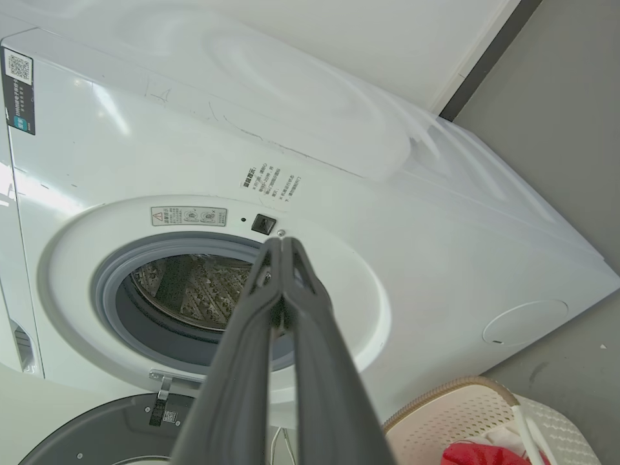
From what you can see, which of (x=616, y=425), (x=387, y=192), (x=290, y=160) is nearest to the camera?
(x=290, y=160)

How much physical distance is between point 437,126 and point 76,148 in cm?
67.1

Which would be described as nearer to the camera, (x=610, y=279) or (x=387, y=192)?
(x=387, y=192)

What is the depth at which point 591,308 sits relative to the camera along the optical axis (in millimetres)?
477

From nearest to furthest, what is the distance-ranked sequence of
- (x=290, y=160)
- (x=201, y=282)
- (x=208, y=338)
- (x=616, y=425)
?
(x=290, y=160)
(x=616, y=425)
(x=208, y=338)
(x=201, y=282)

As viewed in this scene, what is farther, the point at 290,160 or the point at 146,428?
the point at 146,428

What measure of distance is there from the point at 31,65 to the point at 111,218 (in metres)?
0.16

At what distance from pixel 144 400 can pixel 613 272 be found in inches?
28.70

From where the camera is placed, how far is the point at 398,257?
0.36 metres

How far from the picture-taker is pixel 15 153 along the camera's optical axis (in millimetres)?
255

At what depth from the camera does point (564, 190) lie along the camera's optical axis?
1.858 feet

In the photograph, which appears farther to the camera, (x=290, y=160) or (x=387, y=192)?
(x=387, y=192)

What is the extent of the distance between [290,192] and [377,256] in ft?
0.42

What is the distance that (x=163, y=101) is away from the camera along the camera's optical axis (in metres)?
0.24

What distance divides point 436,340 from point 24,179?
1.780 ft

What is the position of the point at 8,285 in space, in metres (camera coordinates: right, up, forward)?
(-0.391, -0.069, 0.369)

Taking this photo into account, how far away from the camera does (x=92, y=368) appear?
1.661 feet

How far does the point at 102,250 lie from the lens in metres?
0.35

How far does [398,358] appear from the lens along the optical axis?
0.51m

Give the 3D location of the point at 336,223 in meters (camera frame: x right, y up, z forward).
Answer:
(0.026, 0.009, 0.327)

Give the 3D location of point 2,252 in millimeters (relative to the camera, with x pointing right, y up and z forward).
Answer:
(-362, -24, 333)

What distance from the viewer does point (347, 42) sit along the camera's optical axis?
753mm

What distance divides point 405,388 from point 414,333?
7.16 inches
